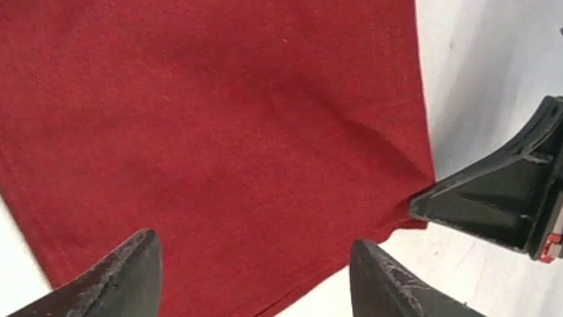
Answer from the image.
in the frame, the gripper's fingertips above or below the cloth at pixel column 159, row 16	below
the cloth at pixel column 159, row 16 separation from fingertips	14.9 cm
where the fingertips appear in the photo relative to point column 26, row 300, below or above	above
